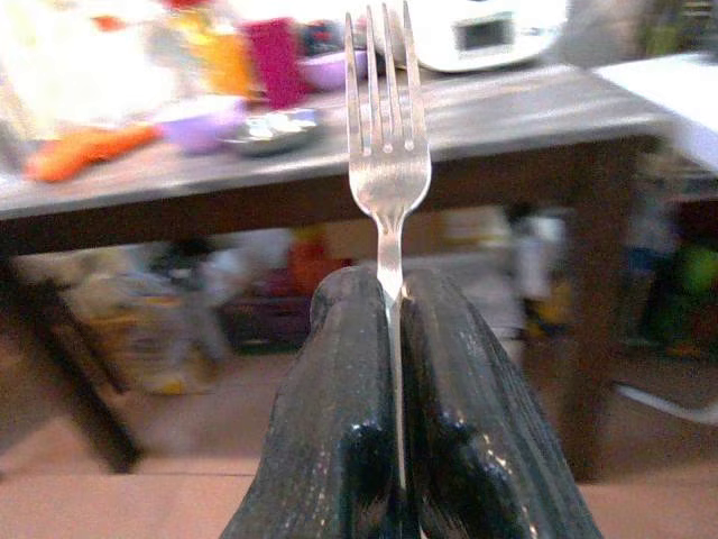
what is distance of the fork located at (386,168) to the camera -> 4.8 inches
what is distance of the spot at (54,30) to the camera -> 42.1 inches
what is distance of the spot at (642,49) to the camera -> 37.1 inches
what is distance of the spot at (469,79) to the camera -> 32.0 inches
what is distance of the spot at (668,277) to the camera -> 36.0 inches
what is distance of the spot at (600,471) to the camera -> 34.6 inches
